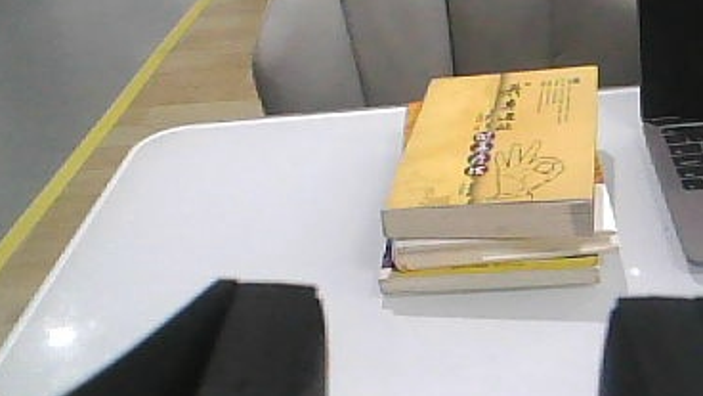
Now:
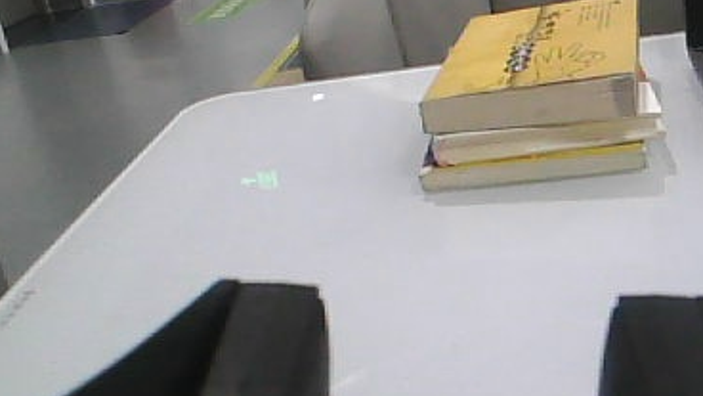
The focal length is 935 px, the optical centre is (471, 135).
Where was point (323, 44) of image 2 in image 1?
[278, 61]
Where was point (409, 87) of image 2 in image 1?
[368, 137]
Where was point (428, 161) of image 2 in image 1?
[387, 262]
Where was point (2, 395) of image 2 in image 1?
out of view
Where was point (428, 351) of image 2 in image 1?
out of view
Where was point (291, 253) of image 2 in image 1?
hidden
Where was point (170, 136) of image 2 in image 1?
[124, 183]
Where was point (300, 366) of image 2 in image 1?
on the gripper
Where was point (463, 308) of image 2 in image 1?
out of view
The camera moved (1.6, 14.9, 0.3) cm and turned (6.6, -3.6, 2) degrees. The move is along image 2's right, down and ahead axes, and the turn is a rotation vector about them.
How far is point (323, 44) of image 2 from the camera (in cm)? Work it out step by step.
In image 1: (278, 61)
Lens distortion: small
With the camera's turn undone = (278, 61) rotated by (-6.6, 3.6, -2) degrees = (338, 175)
Shift in y = 175 - 44 = 131 px
Pixels from centre = 175 - 135 = 40 px
Depth = (focal length * move down - pixels from centre * move ahead) / shift = (935 * 14.9 - 40 * 0.3) / 131 = (13931.5 - 12) / 131 = 13919.5 / 131 = 106.3 cm
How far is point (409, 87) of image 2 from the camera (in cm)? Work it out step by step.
In image 1: (368, 137)
Lens distortion: small
With the camera's turn undone = (368, 137) rotated by (-6.6, 3.6, -2) degrees = (429, 248)
Shift in y = 248 - 87 = 161 px
Pixels from centre = 248 - 135 = 113 px
Depth = (focal length * move down - pixels from centre * move ahead) / shift = (935 * 14.9 - 113 * 0.3) / 161 = (13931.5 - 33.9) / 161 = 13897.6 / 161 = 86.3 cm
